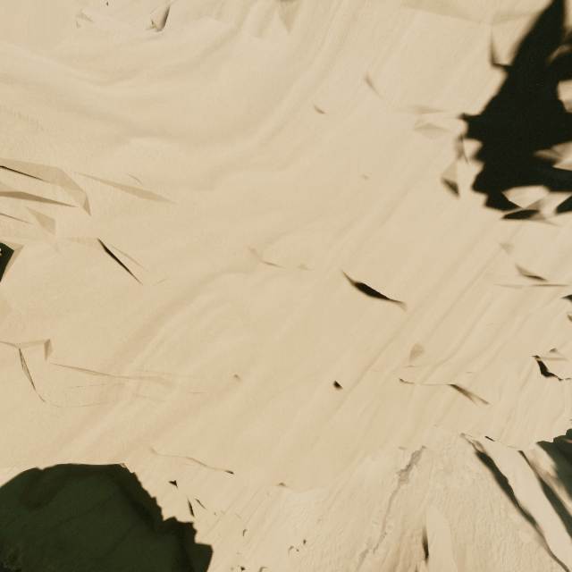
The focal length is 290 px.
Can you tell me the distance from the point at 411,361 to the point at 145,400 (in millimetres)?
7123

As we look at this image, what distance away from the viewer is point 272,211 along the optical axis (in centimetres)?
661

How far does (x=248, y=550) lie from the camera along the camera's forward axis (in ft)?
61.3

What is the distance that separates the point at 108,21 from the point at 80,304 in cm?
525

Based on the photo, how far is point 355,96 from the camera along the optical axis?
24.1 feet

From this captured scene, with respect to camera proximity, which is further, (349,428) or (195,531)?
(195,531)

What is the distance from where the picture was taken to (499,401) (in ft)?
32.8

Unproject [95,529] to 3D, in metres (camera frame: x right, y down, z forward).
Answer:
(-11.24, 14.34, 16.84)

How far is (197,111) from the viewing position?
5.88 metres

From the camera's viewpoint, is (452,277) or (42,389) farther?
(452,277)

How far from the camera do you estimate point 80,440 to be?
16.5 feet

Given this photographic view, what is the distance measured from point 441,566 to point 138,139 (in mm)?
29453

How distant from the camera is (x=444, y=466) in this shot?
80.6 feet

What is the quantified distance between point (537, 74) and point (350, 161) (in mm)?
4766

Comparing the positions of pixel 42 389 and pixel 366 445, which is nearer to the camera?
pixel 42 389

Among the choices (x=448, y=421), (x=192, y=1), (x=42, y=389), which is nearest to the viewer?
(x=42, y=389)

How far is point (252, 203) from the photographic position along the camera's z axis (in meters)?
6.40

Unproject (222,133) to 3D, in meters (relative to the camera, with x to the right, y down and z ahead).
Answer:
(-1.37, -3.26, 6.12)

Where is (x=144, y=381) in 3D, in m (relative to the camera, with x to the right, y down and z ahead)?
(-2.60, 1.75, 5.25)

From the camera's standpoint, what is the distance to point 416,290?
8094 millimetres

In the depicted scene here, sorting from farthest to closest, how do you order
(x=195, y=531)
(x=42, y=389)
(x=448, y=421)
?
(x=195, y=531)
(x=448, y=421)
(x=42, y=389)

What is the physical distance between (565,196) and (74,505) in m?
26.9

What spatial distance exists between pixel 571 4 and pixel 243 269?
9278 millimetres
